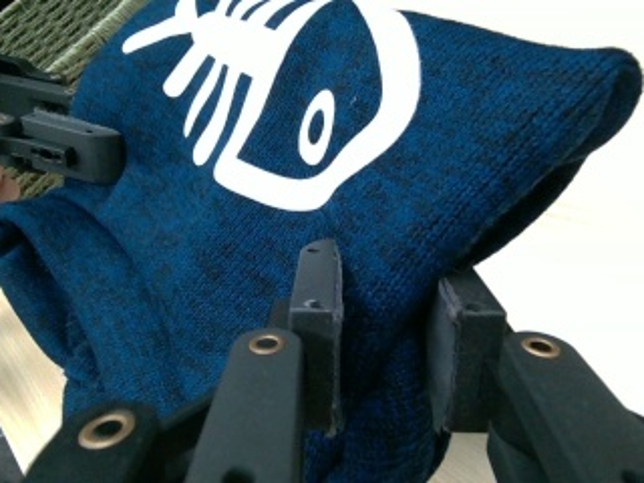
Q: When you look at this photo, can you tell me which of the two, the spot at pixel (240, 316) or the spot at pixel (538, 67), is positioned farther away from the camera that took it?
A: the spot at pixel (240, 316)
Q: When you look at this photo, can you tell me which of the two, the spot at pixel (327, 103) or the spot at pixel (186, 377), is positioned farther away from the camera that took it?
A: the spot at pixel (186, 377)
Q: When you look at this photo, can you tell me which of the two, the spot at pixel (33, 59) or the spot at pixel (178, 262), is positioned farther away from the camera that took it?
A: the spot at pixel (33, 59)
